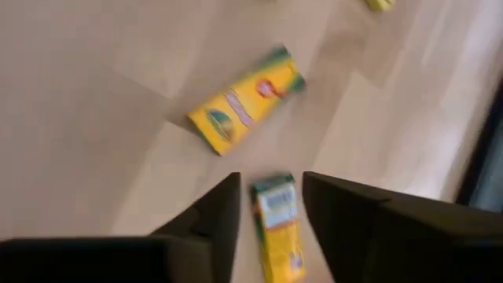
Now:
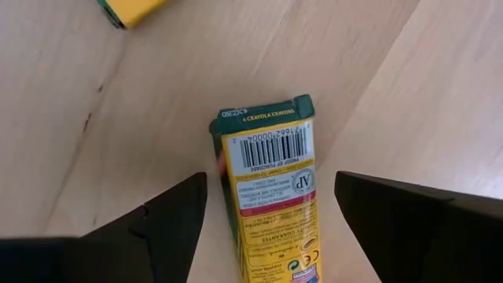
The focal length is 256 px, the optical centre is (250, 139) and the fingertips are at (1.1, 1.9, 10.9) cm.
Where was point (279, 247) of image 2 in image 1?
[284, 246]
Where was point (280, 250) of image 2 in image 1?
[284, 247]
